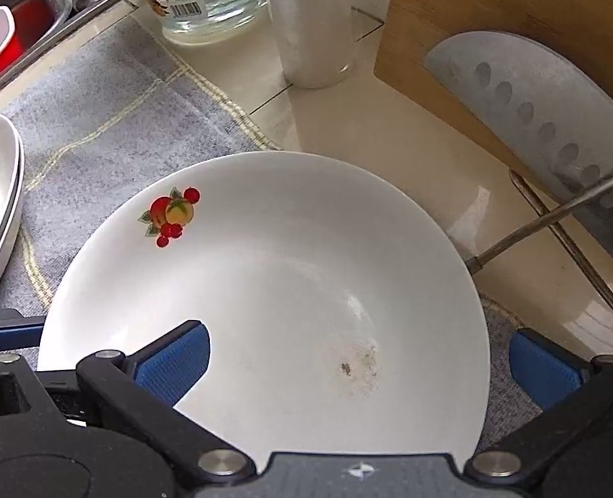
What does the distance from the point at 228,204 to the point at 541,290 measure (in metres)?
0.146

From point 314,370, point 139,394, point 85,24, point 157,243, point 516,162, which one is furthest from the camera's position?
point 85,24

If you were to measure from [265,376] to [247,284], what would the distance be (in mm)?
42

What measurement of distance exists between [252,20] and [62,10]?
259mm

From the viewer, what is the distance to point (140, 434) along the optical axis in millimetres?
66

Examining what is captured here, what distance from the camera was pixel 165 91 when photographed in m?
0.279

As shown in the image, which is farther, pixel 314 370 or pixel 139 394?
pixel 314 370

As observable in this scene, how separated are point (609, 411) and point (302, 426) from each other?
12.8 cm

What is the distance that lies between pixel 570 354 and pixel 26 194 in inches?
12.15

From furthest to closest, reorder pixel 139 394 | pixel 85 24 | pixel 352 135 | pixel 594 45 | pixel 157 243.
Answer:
pixel 85 24, pixel 352 135, pixel 157 243, pixel 594 45, pixel 139 394

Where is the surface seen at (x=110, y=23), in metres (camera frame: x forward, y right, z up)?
(0.355, -0.181, 0.196)

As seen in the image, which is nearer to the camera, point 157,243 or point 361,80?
point 157,243

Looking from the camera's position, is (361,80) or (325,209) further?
(361,80)

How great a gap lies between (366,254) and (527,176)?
0.237 feet

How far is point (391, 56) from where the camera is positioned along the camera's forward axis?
0.575ft

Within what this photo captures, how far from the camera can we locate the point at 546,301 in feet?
0.596

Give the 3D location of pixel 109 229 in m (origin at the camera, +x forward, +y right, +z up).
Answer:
(0.201, -0.091, 0.008)

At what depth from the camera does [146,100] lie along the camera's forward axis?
0.932 feet

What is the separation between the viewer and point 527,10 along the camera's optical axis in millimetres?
120

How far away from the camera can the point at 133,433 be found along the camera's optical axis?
6.9 centimetres

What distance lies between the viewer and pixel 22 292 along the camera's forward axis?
226 mm

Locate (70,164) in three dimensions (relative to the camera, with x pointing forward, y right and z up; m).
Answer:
(0.269, -0.154, 0.052)

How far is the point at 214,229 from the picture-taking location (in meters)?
0.215
